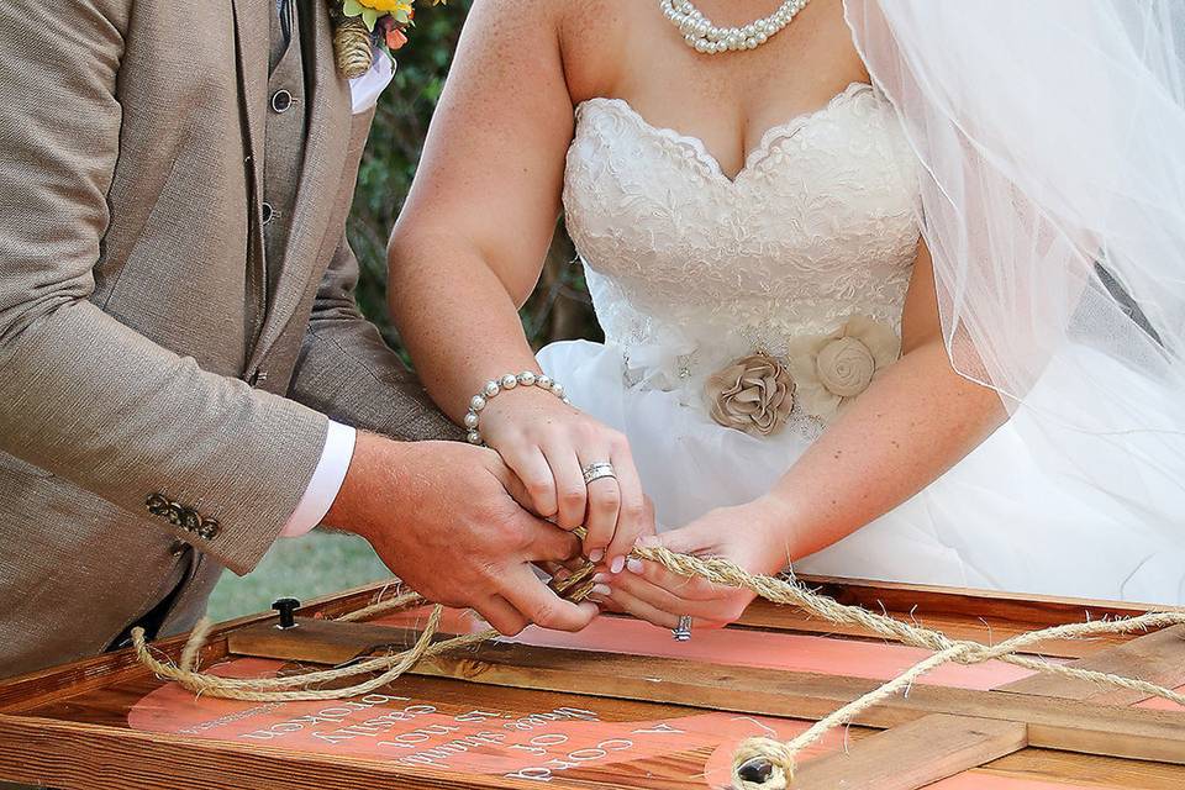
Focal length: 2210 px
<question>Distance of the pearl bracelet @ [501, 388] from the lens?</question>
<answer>1.62 metres</answer>
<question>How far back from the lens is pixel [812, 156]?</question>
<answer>1.74 metres</answer>
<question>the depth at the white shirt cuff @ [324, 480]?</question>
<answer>1.45 metres</answer>
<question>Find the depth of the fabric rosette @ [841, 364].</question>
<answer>1.79 metres</answer>
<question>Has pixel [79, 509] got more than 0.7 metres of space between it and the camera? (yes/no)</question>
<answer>Yes</answer>
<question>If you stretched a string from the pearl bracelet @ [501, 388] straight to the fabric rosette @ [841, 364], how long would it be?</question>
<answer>0.31 metres</answer>
